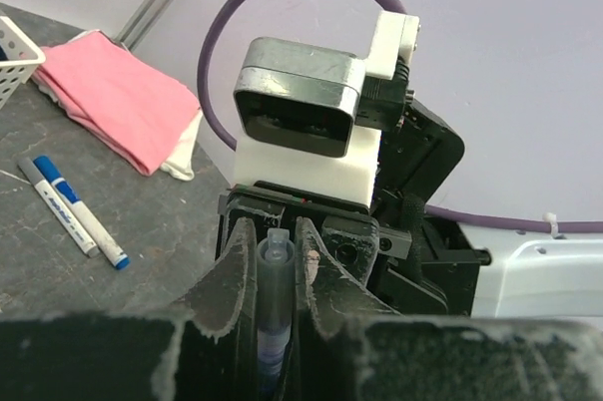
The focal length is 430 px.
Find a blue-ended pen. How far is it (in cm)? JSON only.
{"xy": [112, 251], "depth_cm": 42.3}
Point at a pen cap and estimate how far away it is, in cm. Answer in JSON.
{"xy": [274, 274], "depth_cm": 9.9}
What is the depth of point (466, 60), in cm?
62.7
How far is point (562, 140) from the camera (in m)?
0.585
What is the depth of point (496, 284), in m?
0.261
